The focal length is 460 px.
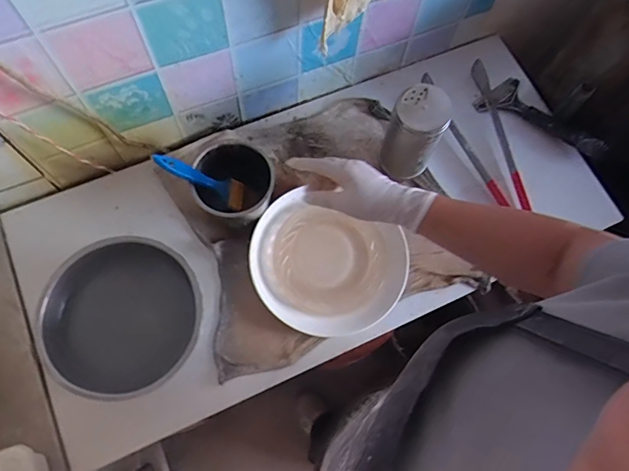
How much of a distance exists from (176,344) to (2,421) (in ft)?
0.805

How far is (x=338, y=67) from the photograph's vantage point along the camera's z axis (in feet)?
2.472

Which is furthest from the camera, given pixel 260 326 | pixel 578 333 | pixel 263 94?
pixel 263 94

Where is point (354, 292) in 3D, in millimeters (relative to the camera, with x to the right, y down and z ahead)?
(58, 82, 654)

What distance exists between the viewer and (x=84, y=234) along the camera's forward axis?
2.330 ft

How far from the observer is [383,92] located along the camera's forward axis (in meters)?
0.829

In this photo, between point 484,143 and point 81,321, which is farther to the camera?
point 484,143

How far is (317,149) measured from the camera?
0.771 m

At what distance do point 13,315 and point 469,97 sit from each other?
799mm

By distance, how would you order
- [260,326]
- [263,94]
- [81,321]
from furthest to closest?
1. [263,94]
2. [260,326]
3. [81,321]

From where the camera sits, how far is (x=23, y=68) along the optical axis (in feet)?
1.667

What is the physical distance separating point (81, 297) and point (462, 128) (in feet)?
2.071

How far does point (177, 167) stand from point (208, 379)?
0.297 meters

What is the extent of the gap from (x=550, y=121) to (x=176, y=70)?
0.604 m

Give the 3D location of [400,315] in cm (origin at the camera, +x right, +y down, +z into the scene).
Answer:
(12.8, 11.8, 68.0)

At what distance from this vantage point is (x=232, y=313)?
0.674 meters

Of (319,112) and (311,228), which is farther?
(319,112)

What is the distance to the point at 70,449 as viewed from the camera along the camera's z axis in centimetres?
61.3

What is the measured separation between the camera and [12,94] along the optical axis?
532 millimetres

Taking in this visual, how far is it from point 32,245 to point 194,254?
0.247 meters

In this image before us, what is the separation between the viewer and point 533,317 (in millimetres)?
304

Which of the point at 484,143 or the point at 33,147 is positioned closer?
the point at 33,147

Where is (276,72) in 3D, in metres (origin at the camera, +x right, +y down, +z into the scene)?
(-0.059, -0.251, 0.704)
